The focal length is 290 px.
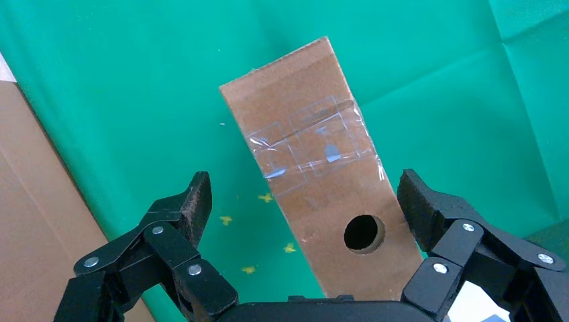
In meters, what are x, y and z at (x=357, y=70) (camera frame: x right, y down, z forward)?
(0.069, -0.080, 0.256)

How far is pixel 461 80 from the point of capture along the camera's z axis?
0.849 feet

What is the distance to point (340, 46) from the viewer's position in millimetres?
251

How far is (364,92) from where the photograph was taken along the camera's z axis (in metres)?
0.260

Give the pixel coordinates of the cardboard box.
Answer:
(315, 174)

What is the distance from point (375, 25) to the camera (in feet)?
0.814

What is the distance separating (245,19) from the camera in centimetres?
23.9

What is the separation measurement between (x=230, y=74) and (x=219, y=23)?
41 millimetres

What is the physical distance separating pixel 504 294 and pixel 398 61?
0.207m

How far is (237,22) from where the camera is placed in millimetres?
239

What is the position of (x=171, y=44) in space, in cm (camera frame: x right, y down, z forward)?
(-9.1, -9.6, 24.0)

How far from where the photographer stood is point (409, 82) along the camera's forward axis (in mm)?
259

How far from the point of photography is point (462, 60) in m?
0.255

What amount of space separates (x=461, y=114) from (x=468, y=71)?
1.47 inches
